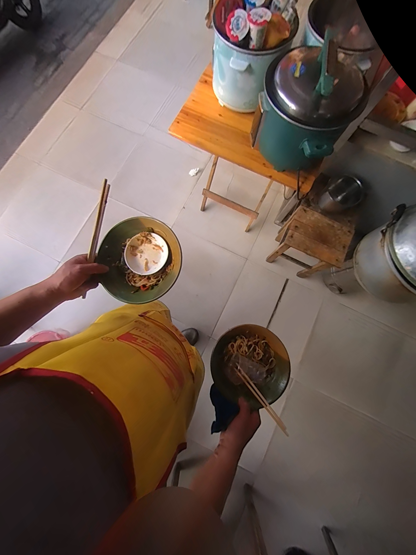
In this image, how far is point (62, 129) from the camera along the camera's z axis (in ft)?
5.60

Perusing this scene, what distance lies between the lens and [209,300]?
1400 mm

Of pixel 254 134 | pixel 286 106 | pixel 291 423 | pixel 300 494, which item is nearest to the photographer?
pixel 286 106

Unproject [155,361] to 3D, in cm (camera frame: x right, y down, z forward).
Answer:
(-9.8, 15.8, 39.0)

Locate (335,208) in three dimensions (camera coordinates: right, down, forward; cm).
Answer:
(66.9, -36.5, 109.2)

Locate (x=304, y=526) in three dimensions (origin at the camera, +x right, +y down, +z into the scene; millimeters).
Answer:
(563, 1457, 1217)

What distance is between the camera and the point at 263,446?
1288mm

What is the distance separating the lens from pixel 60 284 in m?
0.42

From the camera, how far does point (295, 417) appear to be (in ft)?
5.11

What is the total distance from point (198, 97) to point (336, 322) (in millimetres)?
1528

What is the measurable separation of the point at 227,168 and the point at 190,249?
26.44 inches

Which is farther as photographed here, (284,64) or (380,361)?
(380,361)

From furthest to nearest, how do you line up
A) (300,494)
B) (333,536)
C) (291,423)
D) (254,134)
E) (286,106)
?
(291,423) > (300,494) > (333,536) > (254,134) > (286,106)

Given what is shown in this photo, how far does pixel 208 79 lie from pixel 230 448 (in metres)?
1.36

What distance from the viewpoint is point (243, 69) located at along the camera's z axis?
0.74 metres

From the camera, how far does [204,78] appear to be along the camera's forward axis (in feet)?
3.11

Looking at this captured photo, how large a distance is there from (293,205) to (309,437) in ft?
5.30

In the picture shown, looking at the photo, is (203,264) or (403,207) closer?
(403,207)

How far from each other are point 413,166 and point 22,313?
1.37 meters

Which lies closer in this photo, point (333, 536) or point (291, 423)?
point (333, 536)

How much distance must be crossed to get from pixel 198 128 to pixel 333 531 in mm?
2188

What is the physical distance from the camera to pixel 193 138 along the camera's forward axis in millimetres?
920

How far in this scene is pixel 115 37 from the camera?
5.953ft
